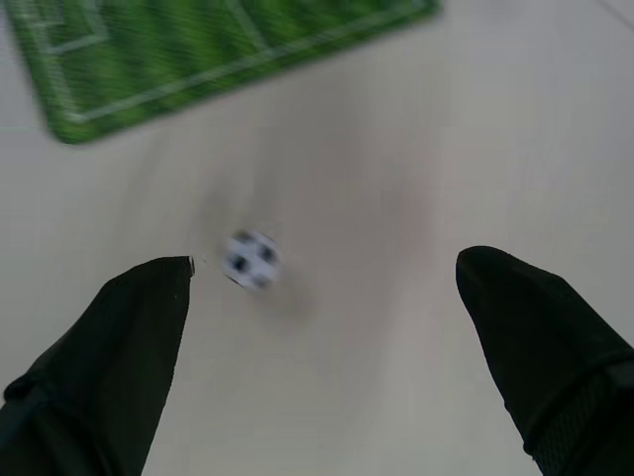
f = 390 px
1. i need the depth for the spot at (157, 362)
In metres, please. No need to be exact.
0.08 metres
2. What is the true 3D distance from the spot at (488, 257) to the spot at (70, 121) in metres? No need to be exact.
0.19 metres
3. Which object, the spot at (266, 254) or the spot at (187, 262), has more distance to the camera?
The spot at (266, 254)
